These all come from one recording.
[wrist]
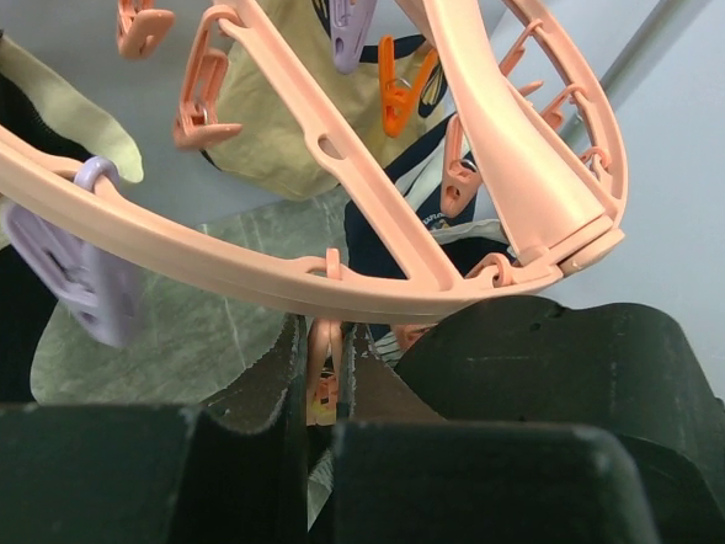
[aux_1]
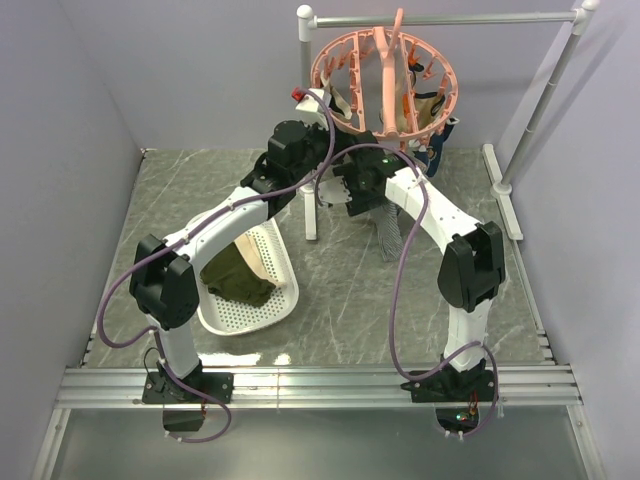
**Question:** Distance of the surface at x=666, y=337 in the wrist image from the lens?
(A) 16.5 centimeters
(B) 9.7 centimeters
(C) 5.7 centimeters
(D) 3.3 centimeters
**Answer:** B

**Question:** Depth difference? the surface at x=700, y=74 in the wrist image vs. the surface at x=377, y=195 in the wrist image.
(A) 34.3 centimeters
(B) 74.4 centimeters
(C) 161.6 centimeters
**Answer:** A

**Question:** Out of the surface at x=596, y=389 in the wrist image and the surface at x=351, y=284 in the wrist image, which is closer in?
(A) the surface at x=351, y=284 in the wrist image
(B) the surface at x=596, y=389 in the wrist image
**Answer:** B

